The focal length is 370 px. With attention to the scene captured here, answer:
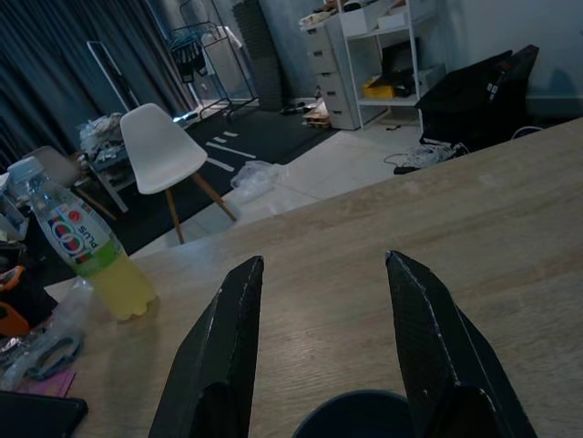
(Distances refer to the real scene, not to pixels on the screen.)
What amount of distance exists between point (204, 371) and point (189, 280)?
1.498ft

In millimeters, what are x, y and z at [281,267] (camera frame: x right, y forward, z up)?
(-21, 453, -56)

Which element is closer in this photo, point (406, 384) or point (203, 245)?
point (406, 384)

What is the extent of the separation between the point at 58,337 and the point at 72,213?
7.03 inches

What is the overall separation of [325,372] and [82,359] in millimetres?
317

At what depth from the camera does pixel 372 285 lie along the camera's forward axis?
37.9 centimetres

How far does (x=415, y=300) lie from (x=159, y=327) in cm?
42.6

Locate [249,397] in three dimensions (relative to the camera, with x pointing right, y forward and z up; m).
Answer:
(-0.011, 0.081, -0.038)

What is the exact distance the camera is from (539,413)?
0.782 ft

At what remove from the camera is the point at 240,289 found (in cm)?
8.7

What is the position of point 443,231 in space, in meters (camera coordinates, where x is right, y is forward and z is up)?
(0.156, 0.406, -0.010)

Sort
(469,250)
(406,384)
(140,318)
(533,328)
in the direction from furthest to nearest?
1. (140,318)
2. (469,250)
3. (533,328)
4. (406,384)

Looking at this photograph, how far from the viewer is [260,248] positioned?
0.502m

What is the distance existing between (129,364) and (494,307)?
375 mm

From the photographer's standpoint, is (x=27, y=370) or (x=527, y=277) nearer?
(x=527, y=277)

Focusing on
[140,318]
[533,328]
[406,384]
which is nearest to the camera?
[406,384]

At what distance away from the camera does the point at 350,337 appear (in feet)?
1.109

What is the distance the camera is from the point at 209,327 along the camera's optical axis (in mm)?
77

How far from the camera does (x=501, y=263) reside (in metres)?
0.344

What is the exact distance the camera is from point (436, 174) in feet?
1.621

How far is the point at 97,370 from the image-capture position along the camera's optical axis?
1.396ft

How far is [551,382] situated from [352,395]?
0.140 m

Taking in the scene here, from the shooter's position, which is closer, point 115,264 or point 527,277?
point 527,277
